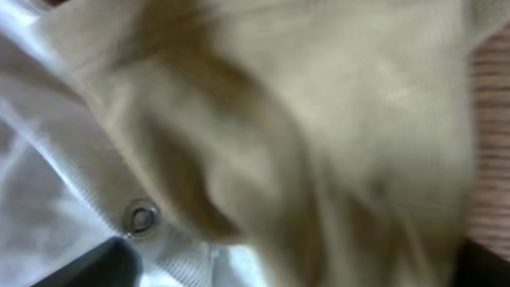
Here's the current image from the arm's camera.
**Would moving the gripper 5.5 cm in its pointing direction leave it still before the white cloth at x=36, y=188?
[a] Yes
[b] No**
b

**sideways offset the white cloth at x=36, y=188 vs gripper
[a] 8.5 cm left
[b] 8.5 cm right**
a

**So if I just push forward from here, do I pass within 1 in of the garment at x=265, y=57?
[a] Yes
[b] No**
b

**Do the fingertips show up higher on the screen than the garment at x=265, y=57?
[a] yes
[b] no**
b

